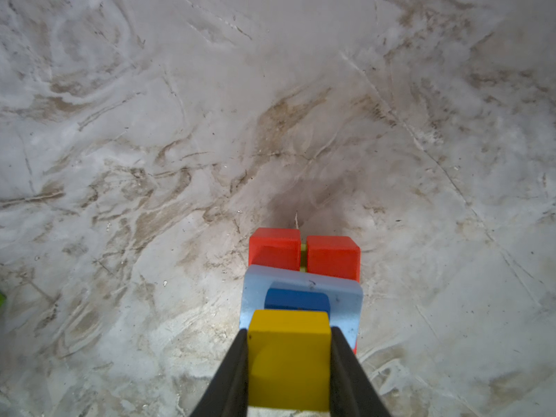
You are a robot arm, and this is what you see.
From the viewpoint of this photo, the point at (x=145, y=232) is 18.5 cm away.
The camera sees the wood block tower near (x=303, y=285) at a depth of 11.6 cm.
The distance between the lens and the yellow block near (x=289, y=360) is 8.5 cm.
The distance separating the wood block tower near (x=303, y=285) and the yellow block near (x=289, y=360) is roughly 3.6 cm.
